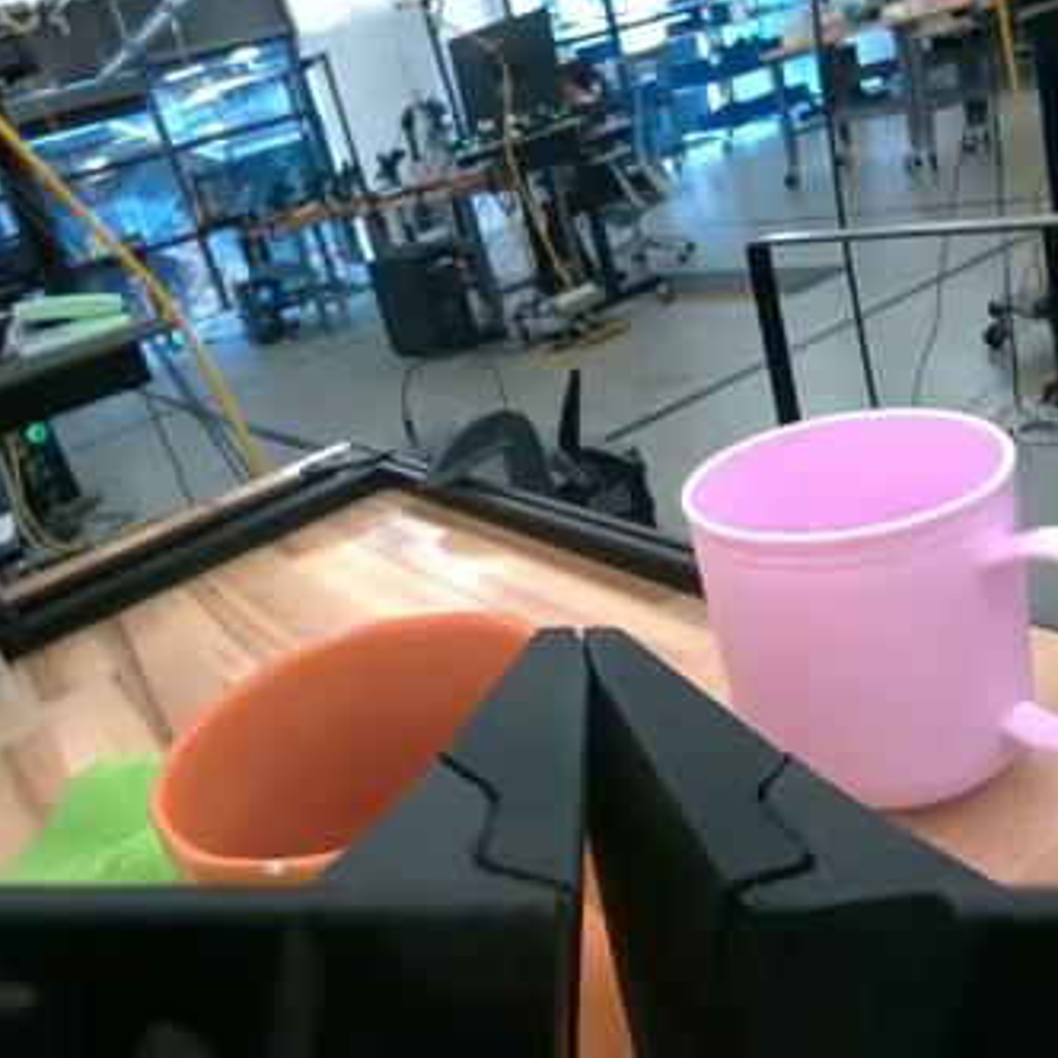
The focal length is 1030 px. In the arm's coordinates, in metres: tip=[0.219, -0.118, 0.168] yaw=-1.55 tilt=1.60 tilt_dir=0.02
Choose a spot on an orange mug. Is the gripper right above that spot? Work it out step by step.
Orange mug: pixel (339, 753)
Spot straight below the gripper: below the picture
Error right in the picture ≈ -0.071 m
Error up in the picture ≈ 0.118 m
Picture right, in the arm's axes = (cos(yaw), sin(yaw)) = (cos(-1.55), sin(-1.55)) = (0.021, -1.000)
Picture up, in the arm's axes = (-sin(yaw), cos(yaw)) = (1.000, 0.021)
Move = error right × picture right + error up × picture up = -0.071 × (0.021, -1.000) + 0.118 × (1.000, 0.021) = (0.117, 0.073) m
Target = tip + move = (0.219, -0.118) + (0.117, 0.073) = (0.336, -0.045) m
Distance to move = √(0.117² + 0.073²) = 0.138 m
Lined up (within 0.02 m)? 0.138 ≥ 0.02, so no
